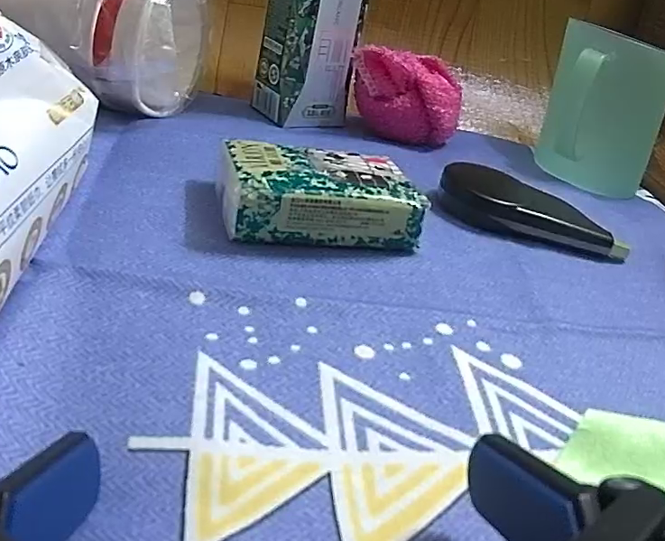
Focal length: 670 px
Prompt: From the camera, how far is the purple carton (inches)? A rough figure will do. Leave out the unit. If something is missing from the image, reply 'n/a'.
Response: n/a

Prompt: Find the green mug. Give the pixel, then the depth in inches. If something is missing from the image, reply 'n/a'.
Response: (606, 110), 15 inches

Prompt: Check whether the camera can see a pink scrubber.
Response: Yes

